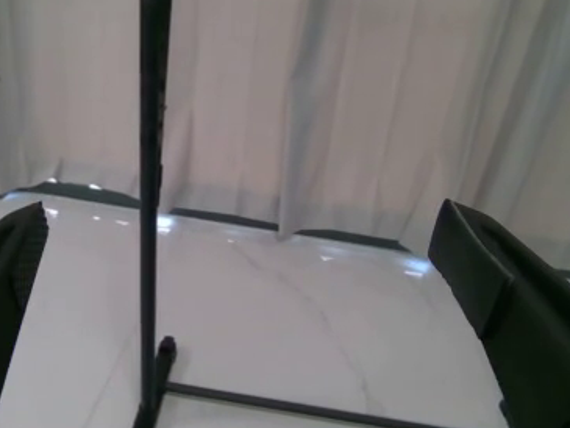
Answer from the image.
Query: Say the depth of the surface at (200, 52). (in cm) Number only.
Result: 139.4
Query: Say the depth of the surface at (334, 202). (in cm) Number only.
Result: 158.2
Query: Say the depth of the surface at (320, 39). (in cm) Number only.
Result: 136.7
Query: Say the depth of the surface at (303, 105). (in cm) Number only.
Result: 142.6
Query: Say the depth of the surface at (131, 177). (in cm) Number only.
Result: 154.6
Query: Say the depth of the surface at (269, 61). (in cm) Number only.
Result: 139.6
